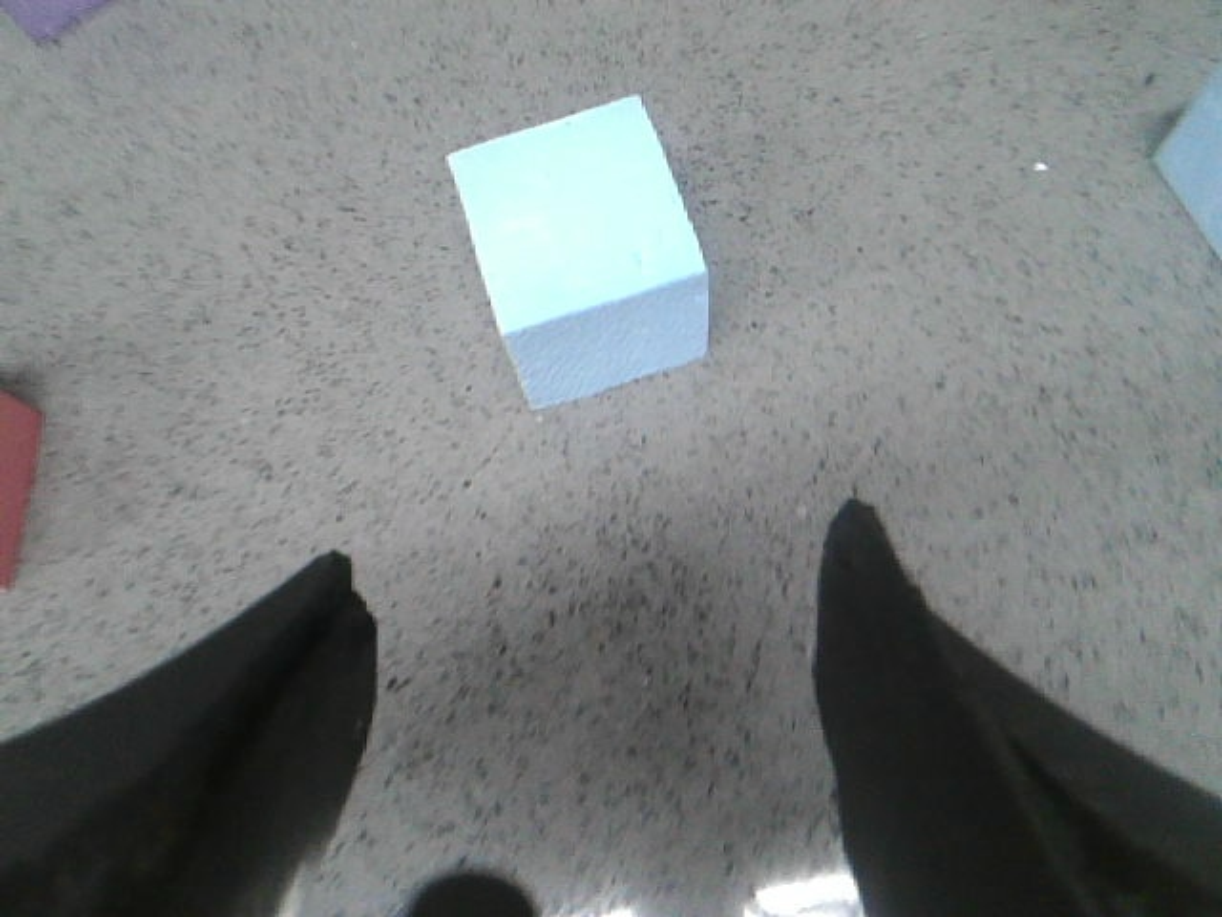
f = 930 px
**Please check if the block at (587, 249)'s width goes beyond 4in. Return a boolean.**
false

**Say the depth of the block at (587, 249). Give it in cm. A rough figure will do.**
Its depth is about 25cm.

